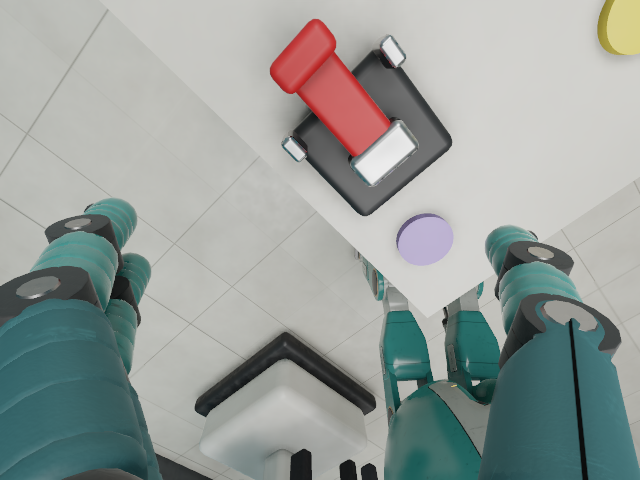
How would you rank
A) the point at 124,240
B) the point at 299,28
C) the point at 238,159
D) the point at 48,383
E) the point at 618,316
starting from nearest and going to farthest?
the point at 48,383, the point at 124,240, the point at 299,28, the point at 238,159, the point at 618,316

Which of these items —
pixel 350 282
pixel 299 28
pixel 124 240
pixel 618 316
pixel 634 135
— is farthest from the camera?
pixel 618 316

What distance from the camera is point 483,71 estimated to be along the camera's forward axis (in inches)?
9.11

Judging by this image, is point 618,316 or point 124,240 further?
point 618,316

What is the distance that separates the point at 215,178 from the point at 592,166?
114.5 cm

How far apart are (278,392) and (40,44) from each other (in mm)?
1461

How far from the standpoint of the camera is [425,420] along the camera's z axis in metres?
0.572

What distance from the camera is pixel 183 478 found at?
202.1 centimetres

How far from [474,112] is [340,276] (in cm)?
122.8

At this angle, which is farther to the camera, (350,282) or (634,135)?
(350,282)

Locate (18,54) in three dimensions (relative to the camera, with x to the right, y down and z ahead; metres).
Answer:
(-0.935, -0.575, 1.016)

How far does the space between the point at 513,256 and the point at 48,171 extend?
1.524 meters

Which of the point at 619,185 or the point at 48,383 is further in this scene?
the point at 619,185

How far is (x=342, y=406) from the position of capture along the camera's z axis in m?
1.590

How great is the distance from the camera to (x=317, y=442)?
150.5cm

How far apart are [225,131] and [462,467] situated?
1112 mm

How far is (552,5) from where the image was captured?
215mm

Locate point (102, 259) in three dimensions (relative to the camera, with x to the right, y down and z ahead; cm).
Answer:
(-5.7, 0.5, 8.6)

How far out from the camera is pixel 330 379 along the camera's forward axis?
5.314ft

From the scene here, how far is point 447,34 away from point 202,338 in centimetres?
163.1

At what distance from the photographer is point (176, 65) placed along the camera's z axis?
8.77 inches

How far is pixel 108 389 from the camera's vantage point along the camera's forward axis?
0.050 metres

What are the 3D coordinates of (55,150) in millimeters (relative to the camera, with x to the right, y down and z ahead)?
(-930, -315, 1153)
